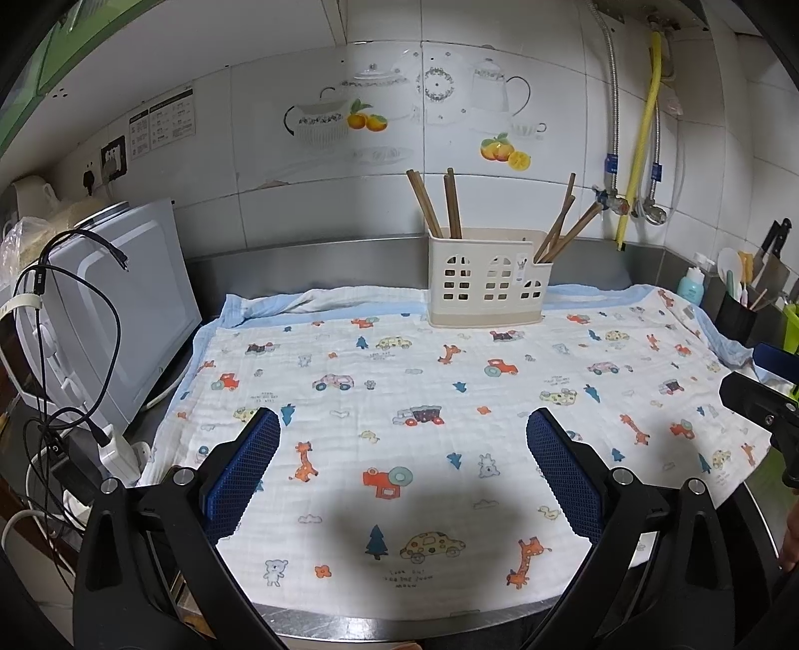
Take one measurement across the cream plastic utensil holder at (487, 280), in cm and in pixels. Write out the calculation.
Physical span ~ 15.4 cm
Edges: (489, 228), (489, 326)
Span in pixels = 326 - 228 = 98 px
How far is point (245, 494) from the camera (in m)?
0.075
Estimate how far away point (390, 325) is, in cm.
48.4
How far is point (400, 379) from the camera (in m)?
0.377
